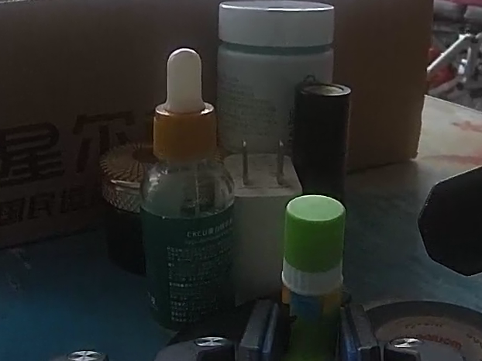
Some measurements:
**Question:** In a left-right flipped copy of this picture, which side would the dropper bottle at (189, 189) be on relative to the white-lidded pill bottle at (275, 46), right or left?
**Answer:** Right

**Question:** If the dropper bottle at (189, 189) tows the white-lidded pill bottle at (275, 46) behind it, which way is the pair heading in the image, right or left?
**Answer:** Left

**Question:** Were the photo printed and hung upside down on a wall, which of the dropper bottle at (189, 189) or the white-lidded pill bottle at (275, 46) would be seen nearer the floor?
**Answer:** The white-lidded pill bottle

